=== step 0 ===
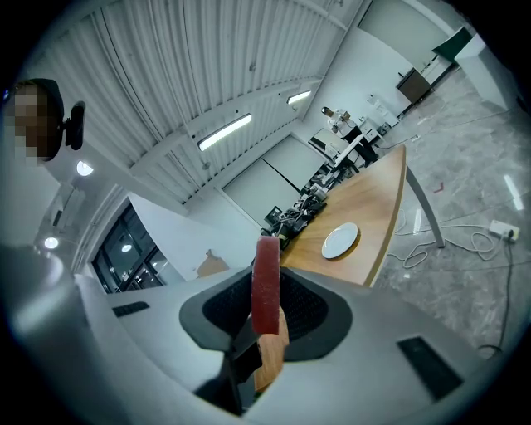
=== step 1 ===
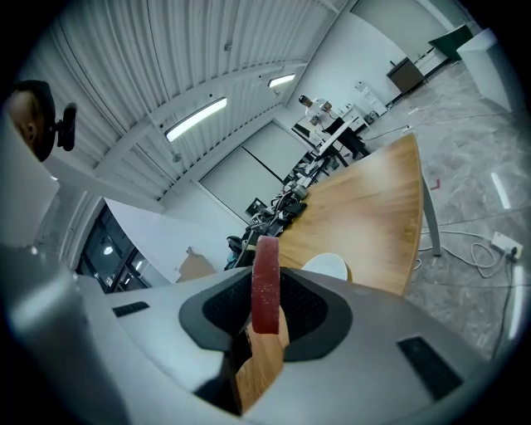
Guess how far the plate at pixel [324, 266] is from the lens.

~0.28 m

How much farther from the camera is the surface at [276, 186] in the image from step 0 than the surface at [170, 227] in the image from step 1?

1.22 m

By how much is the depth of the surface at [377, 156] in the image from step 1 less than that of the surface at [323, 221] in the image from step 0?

0.29 m

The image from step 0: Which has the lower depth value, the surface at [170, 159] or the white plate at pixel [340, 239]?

the white plate at pixel [340, 239]

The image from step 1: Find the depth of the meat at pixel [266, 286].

~0.08 m

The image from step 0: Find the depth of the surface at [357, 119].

~3.05 m

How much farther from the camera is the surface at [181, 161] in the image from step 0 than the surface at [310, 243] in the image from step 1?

1.68 m

